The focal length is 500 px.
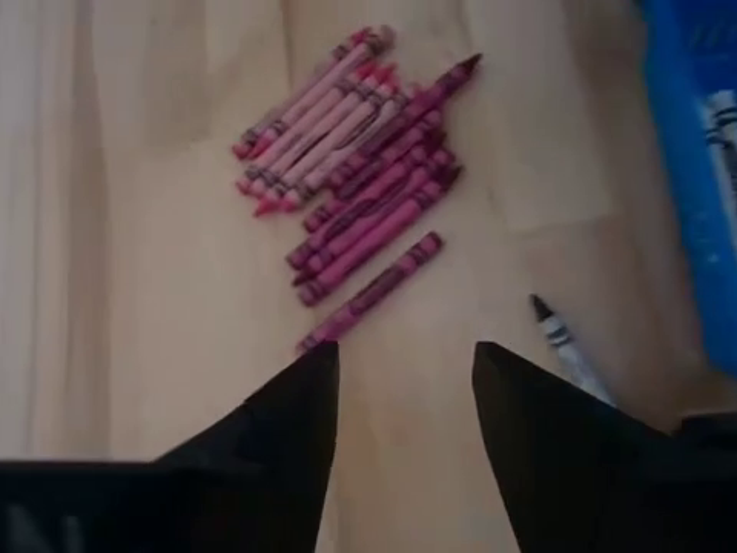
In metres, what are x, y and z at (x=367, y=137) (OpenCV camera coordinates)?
(0.000, -0.063, 0.228)

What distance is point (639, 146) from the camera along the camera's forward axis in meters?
0.202

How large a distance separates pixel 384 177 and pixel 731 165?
13.3 cm

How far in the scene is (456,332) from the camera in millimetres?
206

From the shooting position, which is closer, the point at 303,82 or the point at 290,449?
the point at 290,449

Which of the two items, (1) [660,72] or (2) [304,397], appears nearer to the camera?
(2) [304,397]

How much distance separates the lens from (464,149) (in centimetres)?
22.1

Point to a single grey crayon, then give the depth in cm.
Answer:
(565,341), 18.9 cm

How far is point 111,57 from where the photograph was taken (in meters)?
0.292

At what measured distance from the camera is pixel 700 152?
0.143 metres

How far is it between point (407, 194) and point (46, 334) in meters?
0.204

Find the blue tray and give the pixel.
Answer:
(731,183)

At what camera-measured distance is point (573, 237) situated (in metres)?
0.201

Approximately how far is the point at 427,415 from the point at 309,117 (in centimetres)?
14.7

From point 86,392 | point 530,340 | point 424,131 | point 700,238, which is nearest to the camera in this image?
point 700,238

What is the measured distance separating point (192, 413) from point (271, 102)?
158 mm

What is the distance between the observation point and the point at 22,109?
30.2 centimetres

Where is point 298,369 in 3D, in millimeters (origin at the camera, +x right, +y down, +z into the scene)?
(-12, 17, 88)

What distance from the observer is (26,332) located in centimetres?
26.4
